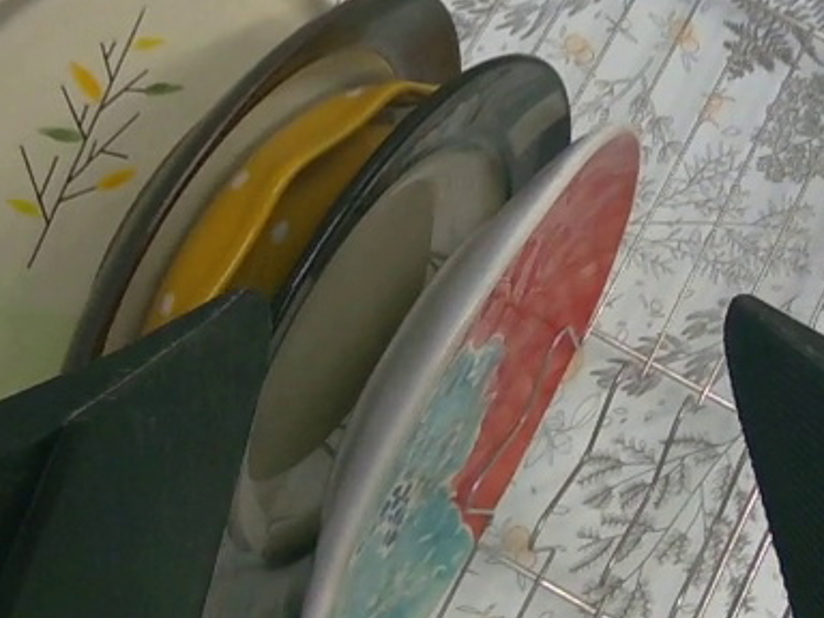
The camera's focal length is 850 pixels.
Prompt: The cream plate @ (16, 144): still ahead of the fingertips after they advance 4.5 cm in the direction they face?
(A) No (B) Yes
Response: B

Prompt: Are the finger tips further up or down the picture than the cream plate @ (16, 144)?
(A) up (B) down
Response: B

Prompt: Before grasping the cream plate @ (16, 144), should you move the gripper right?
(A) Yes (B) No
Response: B

